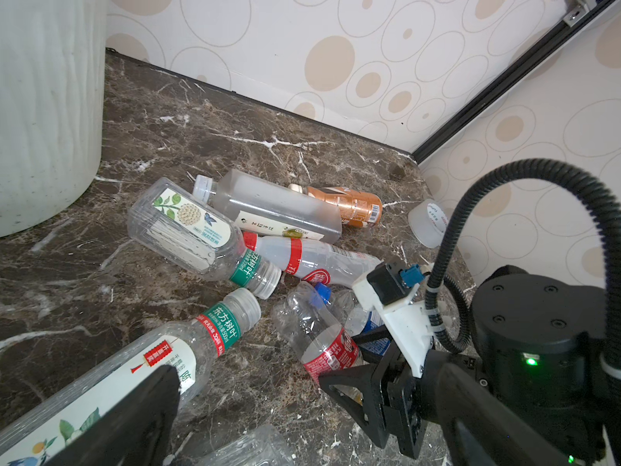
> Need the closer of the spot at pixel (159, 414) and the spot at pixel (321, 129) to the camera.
The spot at pixel (159, 414).
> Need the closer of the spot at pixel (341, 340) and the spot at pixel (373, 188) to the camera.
The spot at pixel (341, 340).
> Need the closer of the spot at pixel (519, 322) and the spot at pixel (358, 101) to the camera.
The spot at pixel (519, 322).
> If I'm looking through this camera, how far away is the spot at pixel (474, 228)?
Approximately 71 cm.
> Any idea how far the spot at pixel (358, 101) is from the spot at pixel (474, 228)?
Approximately 44 cm.
